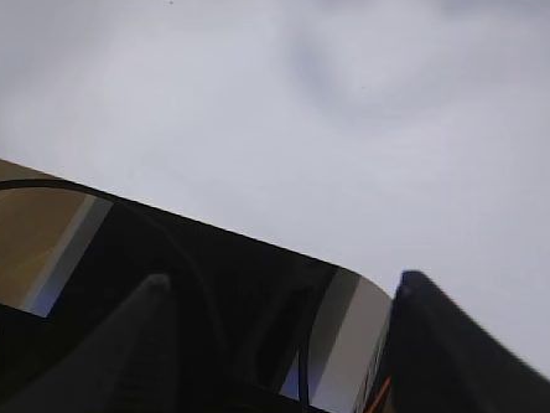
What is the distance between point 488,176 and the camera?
265 millimetres

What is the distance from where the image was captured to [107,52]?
289mm

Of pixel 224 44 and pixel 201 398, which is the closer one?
pixel 224 44

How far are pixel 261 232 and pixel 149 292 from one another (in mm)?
197

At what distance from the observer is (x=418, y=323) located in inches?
3.91

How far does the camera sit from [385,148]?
27.2 cm

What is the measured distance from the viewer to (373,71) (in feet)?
0.855

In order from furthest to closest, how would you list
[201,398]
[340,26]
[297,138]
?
1. [201,398]
2. [297,138]
3. [340,26]

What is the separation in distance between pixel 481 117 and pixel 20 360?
1.546 feet

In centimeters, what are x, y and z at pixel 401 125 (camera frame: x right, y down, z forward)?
(5.6, -3.6, 26.7)

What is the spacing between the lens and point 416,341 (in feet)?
0.330

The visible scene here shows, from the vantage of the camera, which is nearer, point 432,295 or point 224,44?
point 432,295

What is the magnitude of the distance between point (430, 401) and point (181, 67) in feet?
0.723

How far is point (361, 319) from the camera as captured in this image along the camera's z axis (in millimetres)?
756

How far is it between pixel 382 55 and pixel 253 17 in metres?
0.059

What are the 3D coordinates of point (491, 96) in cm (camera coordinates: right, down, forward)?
(9.1, -4.6, 25.2)

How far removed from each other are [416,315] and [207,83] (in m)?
0.205

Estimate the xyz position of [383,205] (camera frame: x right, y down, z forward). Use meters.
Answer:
(0.051, -0.001, 0.283)

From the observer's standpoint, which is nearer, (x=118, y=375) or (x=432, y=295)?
(x=118, y=375)

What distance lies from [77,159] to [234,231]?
0.296ft

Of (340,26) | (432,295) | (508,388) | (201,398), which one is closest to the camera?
(508,388)

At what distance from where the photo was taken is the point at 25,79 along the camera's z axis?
30.7 centimetres

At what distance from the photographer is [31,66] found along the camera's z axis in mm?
303
